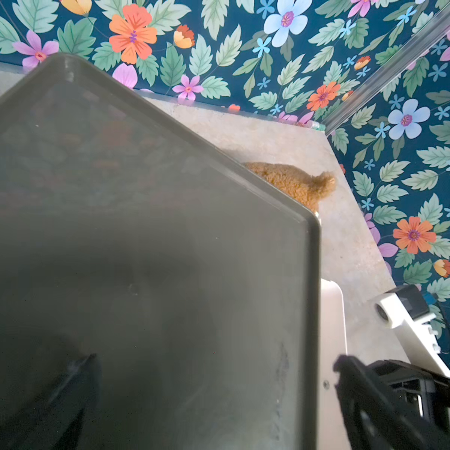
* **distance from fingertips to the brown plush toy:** 0.283 m
